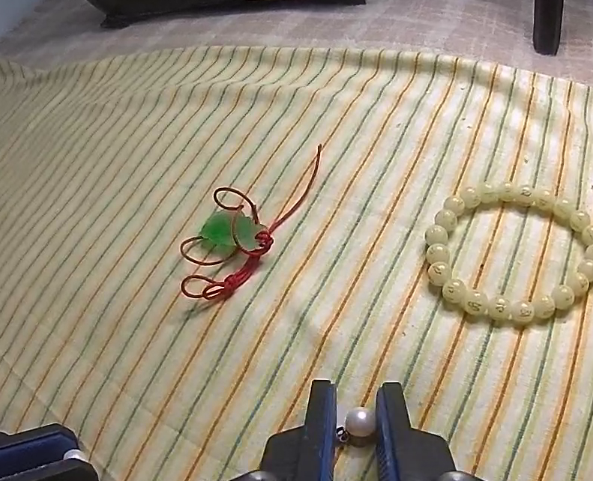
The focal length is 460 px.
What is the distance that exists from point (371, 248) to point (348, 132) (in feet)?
0.20

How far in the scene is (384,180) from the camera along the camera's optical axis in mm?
171

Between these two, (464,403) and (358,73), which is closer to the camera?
(464,403)

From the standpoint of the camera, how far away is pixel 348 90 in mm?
208

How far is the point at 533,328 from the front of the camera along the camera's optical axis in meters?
0.12

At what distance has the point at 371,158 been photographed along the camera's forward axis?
0.18 meters

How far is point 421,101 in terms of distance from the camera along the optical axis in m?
0.19

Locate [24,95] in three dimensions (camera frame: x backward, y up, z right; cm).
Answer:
(-29.4, 11.2, -20.8)

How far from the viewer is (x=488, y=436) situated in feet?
0.36

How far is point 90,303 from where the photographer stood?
0.17 metres

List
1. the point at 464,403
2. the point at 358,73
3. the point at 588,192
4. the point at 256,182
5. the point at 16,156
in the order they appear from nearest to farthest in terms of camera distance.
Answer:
the point at 464,403, the point at 588,192, the point at 256,182, the point at 358,73, the point at 16,156

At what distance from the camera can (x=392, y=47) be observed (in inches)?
9.05

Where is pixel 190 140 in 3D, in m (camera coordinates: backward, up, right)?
(-0.211, 0.047, -0.050)

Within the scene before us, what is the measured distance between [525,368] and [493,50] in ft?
0.58

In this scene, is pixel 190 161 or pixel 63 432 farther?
pixel 190 161

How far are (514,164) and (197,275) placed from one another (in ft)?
0.41

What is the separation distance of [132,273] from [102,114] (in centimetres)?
12.4

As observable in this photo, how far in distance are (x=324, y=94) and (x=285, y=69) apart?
35mm

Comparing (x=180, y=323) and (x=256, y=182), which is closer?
(x=180, y=323)

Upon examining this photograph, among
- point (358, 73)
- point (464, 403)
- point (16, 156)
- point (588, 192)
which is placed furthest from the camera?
point (16, 156)

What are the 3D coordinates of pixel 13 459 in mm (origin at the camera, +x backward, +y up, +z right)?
(-114, -66, -92)

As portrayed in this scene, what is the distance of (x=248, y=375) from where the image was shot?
13.6 cm

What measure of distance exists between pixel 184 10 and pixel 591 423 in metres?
0.35
